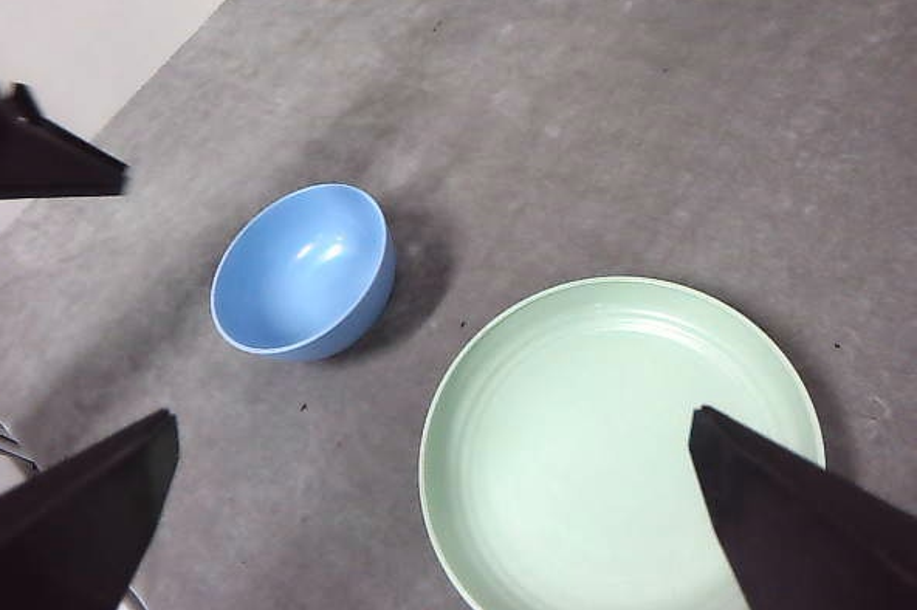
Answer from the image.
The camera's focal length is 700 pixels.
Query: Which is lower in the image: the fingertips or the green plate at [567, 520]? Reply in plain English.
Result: The green plate at [567, 520] is lower in the image.
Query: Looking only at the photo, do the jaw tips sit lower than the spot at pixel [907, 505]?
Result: No.
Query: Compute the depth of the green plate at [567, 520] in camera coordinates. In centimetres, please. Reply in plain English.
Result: Around 36.3 cm.
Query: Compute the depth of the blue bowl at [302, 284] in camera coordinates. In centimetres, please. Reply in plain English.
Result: Around 52.1 cm.
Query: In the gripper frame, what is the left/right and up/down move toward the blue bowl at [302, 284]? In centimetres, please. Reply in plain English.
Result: You'd move 9.8 cm left and 13.1 cm down.
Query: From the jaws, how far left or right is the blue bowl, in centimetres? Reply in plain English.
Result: Just about 9.8 cm left.
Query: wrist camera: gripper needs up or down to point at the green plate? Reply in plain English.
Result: The answer is down.
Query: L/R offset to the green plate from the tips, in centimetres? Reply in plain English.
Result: It's 6.9 cm right.
